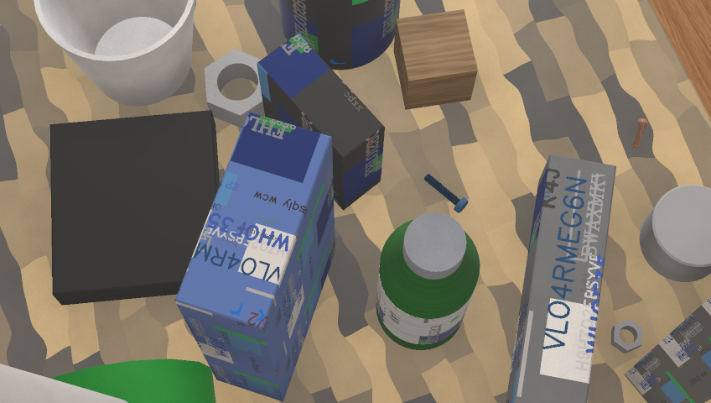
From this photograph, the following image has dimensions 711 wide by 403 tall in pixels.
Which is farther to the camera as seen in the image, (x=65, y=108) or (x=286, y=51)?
(x=65, y=108)

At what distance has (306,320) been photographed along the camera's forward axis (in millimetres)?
651

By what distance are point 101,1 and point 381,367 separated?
10.90 inches

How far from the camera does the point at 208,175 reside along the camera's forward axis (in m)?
0.680

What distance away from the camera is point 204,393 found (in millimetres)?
536

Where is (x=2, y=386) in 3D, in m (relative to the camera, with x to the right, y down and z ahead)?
(-0.118, 0.062, 0.394)

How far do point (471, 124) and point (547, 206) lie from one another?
0.290ft

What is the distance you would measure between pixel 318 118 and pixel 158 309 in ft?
0.492

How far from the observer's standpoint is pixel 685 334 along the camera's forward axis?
0.557 metres

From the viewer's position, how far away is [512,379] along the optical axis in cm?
64.7

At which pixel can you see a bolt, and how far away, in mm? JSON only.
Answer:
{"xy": [447, 193], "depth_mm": 697}

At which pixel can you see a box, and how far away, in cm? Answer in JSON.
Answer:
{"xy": [325, 112], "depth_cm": 63.1}

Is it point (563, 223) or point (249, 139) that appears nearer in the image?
point (249, 139)

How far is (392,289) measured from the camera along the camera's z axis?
592mm

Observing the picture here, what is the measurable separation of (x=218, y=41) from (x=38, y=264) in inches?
6.93

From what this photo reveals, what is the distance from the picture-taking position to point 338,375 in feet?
2.187

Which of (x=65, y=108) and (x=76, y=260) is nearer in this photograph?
(x=76, y=260)

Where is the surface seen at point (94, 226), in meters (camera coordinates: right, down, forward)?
(-0.148, 0.014, 0.670)

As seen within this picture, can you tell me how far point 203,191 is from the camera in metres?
0.677
